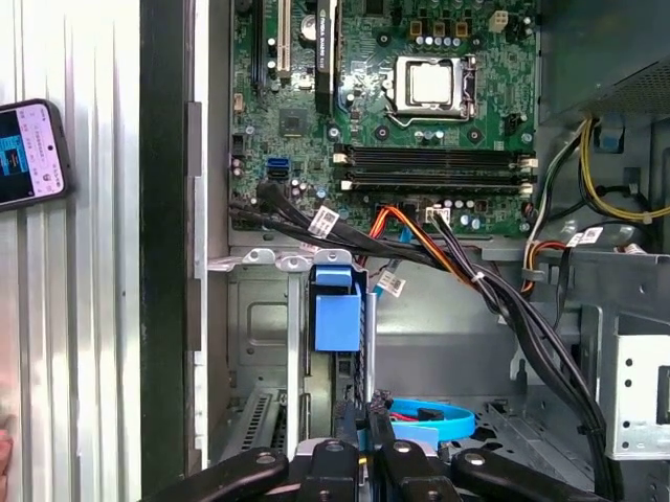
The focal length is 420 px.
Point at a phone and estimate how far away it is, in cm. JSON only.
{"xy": [26, 152], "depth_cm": 32.3}
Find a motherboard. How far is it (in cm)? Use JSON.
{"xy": [419, 116], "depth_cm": 33.0}
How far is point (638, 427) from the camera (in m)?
0.195
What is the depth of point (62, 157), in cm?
32.5
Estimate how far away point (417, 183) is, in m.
0.303
